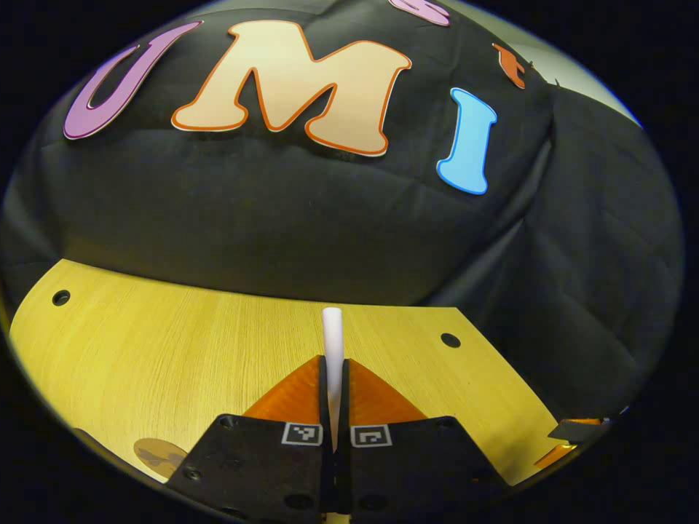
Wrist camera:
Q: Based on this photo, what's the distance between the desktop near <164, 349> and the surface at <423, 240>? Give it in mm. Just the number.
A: 549
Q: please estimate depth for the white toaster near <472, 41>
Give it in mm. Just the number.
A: not found
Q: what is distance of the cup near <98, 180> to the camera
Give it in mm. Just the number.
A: cup not visible
